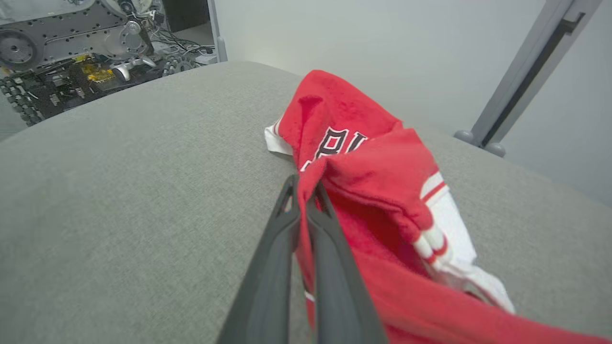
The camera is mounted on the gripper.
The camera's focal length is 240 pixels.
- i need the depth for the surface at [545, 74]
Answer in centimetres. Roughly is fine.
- 40 centimetres
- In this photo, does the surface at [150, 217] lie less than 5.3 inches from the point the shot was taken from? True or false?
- false
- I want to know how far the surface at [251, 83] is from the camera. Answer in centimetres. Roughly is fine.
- 39 centimetres
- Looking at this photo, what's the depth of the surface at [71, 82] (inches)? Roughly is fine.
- 32 inches
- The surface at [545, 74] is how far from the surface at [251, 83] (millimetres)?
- 525 millimetres
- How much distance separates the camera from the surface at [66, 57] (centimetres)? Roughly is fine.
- 83 centimetres
